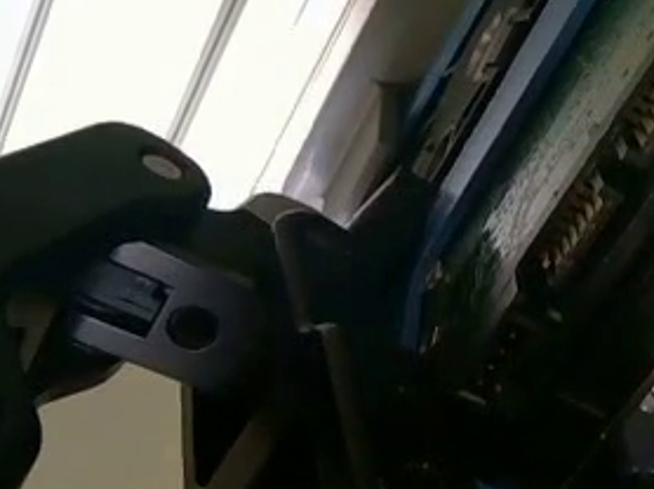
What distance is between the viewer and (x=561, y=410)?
105 millimetres

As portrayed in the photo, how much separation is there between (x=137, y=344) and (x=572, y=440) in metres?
0.052

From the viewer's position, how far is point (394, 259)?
135 millimetres

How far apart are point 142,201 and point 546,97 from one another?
0.053m

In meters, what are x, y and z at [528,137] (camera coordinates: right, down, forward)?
(0.027, -0.014, 0.122)

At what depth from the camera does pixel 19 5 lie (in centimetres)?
23.3

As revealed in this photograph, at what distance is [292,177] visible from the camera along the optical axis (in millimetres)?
242

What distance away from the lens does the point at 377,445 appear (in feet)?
0.285

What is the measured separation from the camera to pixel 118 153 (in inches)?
4.41

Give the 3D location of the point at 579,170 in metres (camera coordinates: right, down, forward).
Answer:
(0.029, -0.008, 0.104)

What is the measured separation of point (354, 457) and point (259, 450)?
0.061 feet

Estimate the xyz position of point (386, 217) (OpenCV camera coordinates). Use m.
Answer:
(0.009, -0.004, 0.142)

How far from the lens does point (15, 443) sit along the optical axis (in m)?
0.073

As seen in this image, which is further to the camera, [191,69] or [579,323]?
[191,69]

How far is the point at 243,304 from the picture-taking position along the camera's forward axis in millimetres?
113

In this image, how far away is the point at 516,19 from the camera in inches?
5.72

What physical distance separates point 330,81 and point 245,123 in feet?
0.082

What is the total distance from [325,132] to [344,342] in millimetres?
136

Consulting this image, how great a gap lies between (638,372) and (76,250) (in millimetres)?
62
